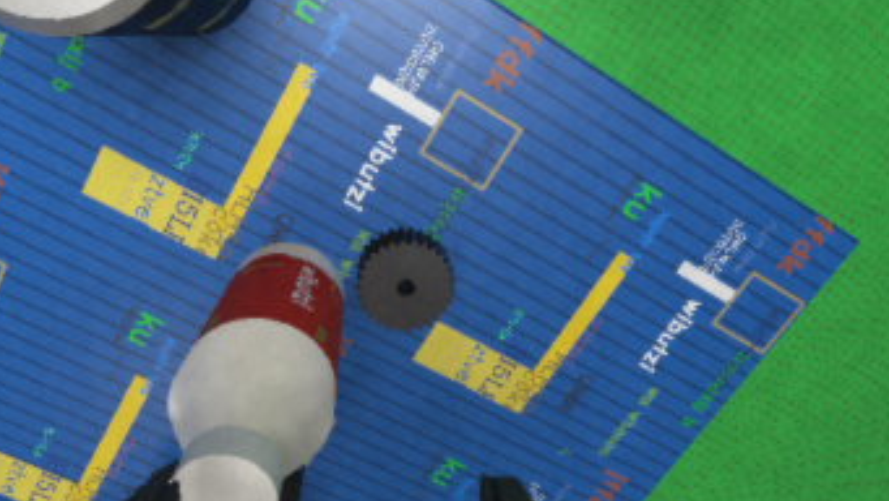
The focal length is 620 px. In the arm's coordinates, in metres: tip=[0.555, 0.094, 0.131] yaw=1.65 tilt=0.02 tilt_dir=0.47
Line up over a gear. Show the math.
Gear: pixel (405, 264)
Where the gripper would land: (353, 242)
Gap right in the image: about 0.024 m
Gap up in the image: about -0.004 m
Image right, in the arm's axes = (cos(yaw), sin(yaw)) = (cos(1.65), sin(1.65)) = (-0.079, 0.997)
Image up, in the arm's axes = (-sin(yaw), cos(yaw)) = (-0.997, -0.079)
Move = gap right * image right + gap up * image up = 0.024 * (-0.079, 0.997) + (-0.004) * (-0.997, -0.079) = (0.002, 0.024) m
New position = tip + move = (0.555, 0.094) + (0.002, 0.024) = (0.557, 0.118) m
Distance to move = sqrt(0.002^2 + 0.024^2) = 0.024 m
Lined up to begin with (within 0.02 m)? 0.024 >= 0.02, so no
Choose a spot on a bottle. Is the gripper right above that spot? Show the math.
Bottle: pixel (256, 390)
Where the gripper would land: (353, 242)
Gap right in the image: about -0.027 m
Gap up in the image: about -0.010 m
Image right, in the arm's axes = (cos(yaw), sin(yaw)) = (cos(1.65), sin(1.65)) = (-0.079, 0.997)
Image up, in the arm's axes = (-sin(yaw), cos(yaw)) = (-0.997, -0.079)
Move = gap right * image right + gap up * image up = -0.027 * (-0.079, 0.997) + (-0.010) * (-0.997, -0.079) = (0.012, -0.026) m
New position = tip + move = (0.555, 0.094) + (0.012, -0.026) = (0.567, 0.068) m
Distance to move = sqrt(0.012^2 + (-0.026)^2) = 0.029 m
Lined up (within 0.02 m)? 0.029 >= 0.02, so no
